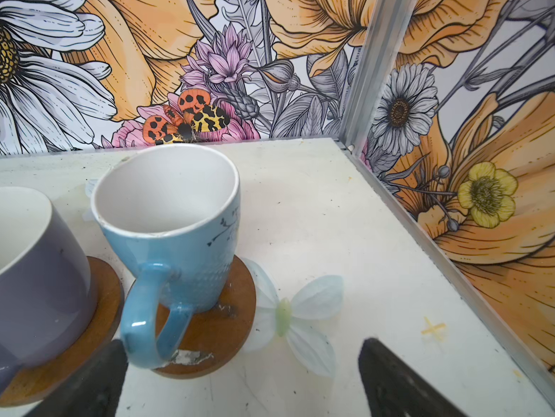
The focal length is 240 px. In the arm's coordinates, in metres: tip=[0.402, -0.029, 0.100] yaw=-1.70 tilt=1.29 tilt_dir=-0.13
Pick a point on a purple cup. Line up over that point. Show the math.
Purple cup: pixel (1, 294)
Spot straight below the gripper: (240, 409)
Offset right in the image: about -0.121 m
Offset up in the image: about 0.030 m
Image right, in the arm's axes = (cos(yaw), sin(yaw)) = (cos(-1.70), sin(-1.70)) = (-0.129, -0.992)
Image up, in the arm's axes = (-sin(yaw), cos(yaw)) = (0.992, -0.129)
Move = offset right * image right + offset up * image up = -0.121 * (-0.129, -0.992) + 0.030 * (0.992, -0.129) = (0.045, 0.116) m
New position = tip + move = (0.402, -0.029) + (0.045, 0.116) = (0.447, 0.087) m
Length of the move = sqrt(0.045^2 + 0.116^2) = 0.124 m
Lined up to begin with (within 0.02 m)? 0.124 >= 0.02, so no
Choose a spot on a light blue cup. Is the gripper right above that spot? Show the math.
Light blue cup: pixel (165, 200)
Spot straight below the gripper: (240, 409)
Offset right in the image: about -0.056 m
Offset up in the image: about 0.104 m
Image right, in the arm's axes = (cos(yaw), sin(yaw)) = (cos(-1.70), sin(-1.70)) = (-0.129, -0.992)
Image up, in the arm's axes = (-sin(yaw), cos(yaw)) = (0.992, -0.129)
Move = offset right * image right + offset up * image up = -0.056 * (-0.129, -0.992) + 0.104 * (0.992, -0.129) = (0.110, 0.042) m
New position = tip + move = (0.402, -0.029) + (0.110, 0.042) = (0.512, 0.013) m
Length of the move = sqrt(0.110^2 + 0.042^2) = 0.118 m
Lined up (within 0.02 m)? 0.118 >= 0.02, so no
